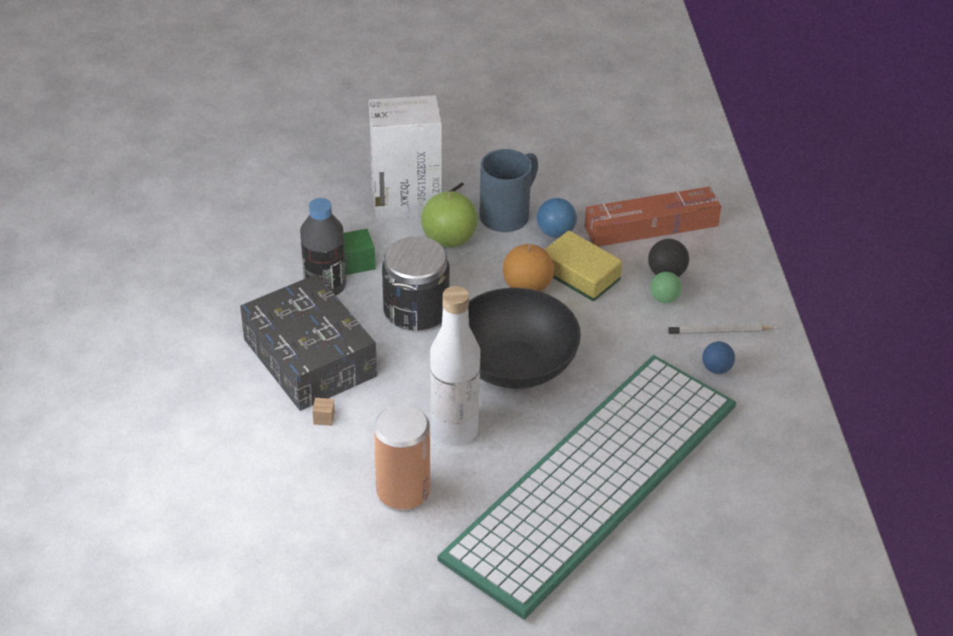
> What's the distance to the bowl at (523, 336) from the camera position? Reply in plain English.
Roughly 2.23 m from the viewpoint.
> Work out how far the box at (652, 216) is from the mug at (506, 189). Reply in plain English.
Looks like 0.21 m.
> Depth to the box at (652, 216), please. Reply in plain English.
Maybe 2.35 m.
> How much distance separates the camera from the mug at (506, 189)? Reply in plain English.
The depth is 2.33 m.
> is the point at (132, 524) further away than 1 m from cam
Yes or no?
Yes
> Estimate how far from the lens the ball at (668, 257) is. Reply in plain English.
2.28 m from the camera.
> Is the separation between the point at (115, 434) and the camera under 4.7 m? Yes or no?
Yes
